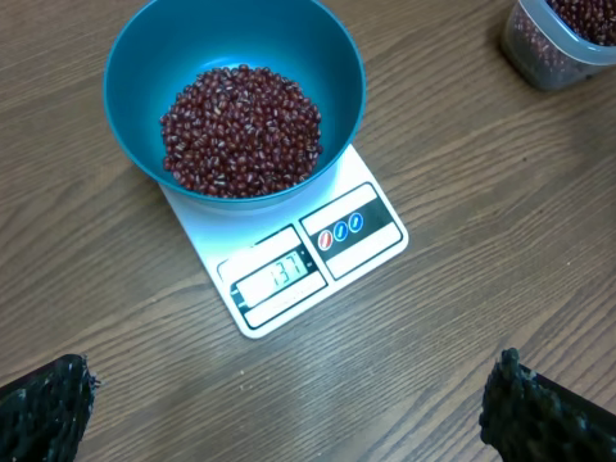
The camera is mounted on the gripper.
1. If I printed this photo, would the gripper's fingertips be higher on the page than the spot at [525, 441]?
Yes.
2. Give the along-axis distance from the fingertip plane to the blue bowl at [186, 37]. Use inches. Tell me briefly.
10.9 in more.
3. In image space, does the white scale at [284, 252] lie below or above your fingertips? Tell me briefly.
The white scale at [284, 252] appears above the fingertips in the photo.
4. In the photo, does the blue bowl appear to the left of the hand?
yes
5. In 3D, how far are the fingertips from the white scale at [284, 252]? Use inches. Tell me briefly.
About 8.9 in.
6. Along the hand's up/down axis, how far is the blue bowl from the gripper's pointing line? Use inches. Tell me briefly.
Roughly 2.6 in up.
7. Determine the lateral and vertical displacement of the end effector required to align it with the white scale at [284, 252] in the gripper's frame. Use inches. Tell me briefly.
The gripper should go 0.3 in left and 3.3 in down.
